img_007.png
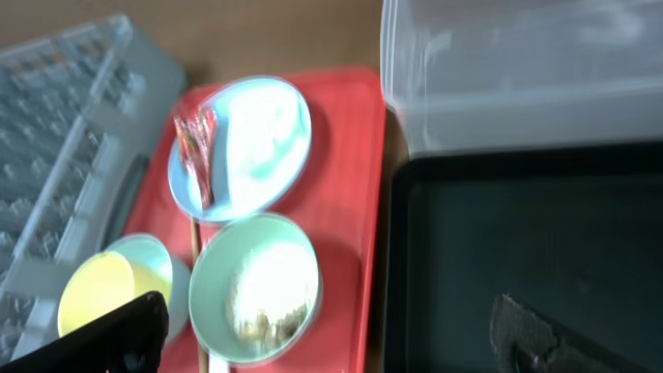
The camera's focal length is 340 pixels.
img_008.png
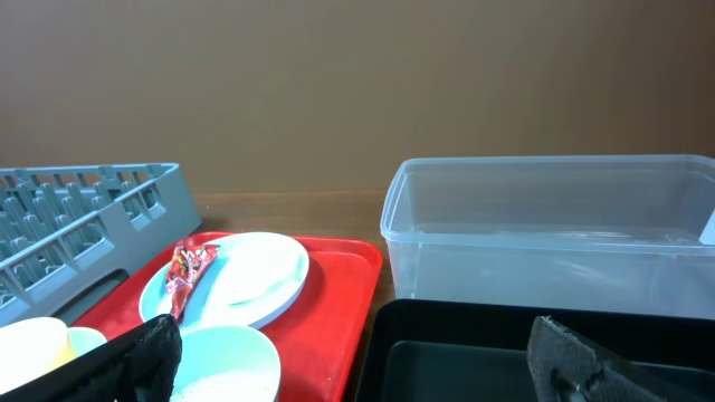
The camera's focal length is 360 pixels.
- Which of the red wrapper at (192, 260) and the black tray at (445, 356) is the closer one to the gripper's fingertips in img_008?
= black tray
